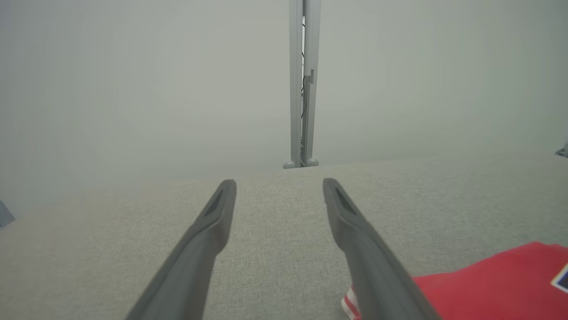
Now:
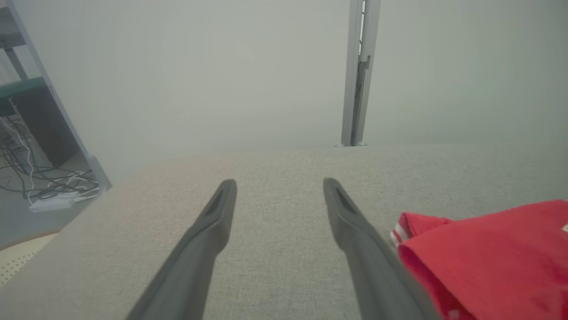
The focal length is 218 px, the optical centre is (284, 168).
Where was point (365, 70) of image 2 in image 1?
[310, 85]
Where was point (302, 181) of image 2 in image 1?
[233, 224]
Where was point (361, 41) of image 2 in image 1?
[303, 53]
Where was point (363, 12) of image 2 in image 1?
[303, 24]
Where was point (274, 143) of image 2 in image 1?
[218, 164]
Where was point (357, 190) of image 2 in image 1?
[300, 233]
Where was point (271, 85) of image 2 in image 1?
[208, 99]
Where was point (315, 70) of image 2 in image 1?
[257, 83]
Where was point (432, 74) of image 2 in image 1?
[375, 89]
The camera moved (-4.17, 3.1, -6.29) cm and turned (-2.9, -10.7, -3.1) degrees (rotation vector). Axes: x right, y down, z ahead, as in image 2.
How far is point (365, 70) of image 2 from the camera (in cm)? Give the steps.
Same point in image 1: (310, 85)
Lens distortion: small
With the camera's turn undone = (310, 85) rotated by (2.9, 10.7, 3.1) degrees = (359, 71)
Shift in x = 359 - 365 = -6 px, too small to triangulate
Depth ≈ 62.1 cm
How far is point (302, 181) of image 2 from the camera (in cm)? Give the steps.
Same point in image 1: (233, 224)
Lens distortion: small
With the camera's turn undone = (233, 224) rotated by (2.9, 10.7, 3.1) degrees = (272, 209)
Shift in x = 272 - 302 = -30 px
Pixels from centre = 272 - 284 = -12 px
Depth = (focal length · move right - pixels from centre · move ahead) / shift = (218 · (-4.17) - (-12) · (-6.29)) / (-30) = (-909.06 - 75.48) / (-30) = -984.54 / (-30) = 32.8 cm
